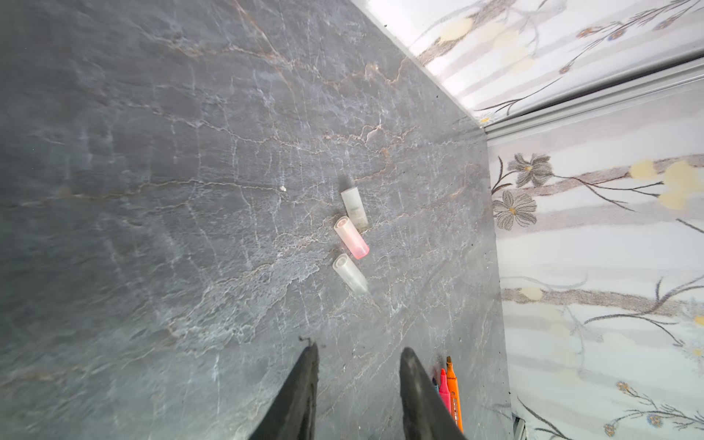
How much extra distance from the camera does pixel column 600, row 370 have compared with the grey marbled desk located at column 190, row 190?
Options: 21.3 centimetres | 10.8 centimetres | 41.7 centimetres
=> 41.7 centimetres
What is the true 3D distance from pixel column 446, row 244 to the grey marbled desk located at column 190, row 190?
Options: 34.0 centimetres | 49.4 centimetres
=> 34.0 centimetres
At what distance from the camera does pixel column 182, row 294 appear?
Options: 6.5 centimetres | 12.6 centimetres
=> 12.6 centimetres
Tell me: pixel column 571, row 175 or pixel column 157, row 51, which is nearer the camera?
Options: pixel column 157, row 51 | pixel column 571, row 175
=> pixel column 157, row 51
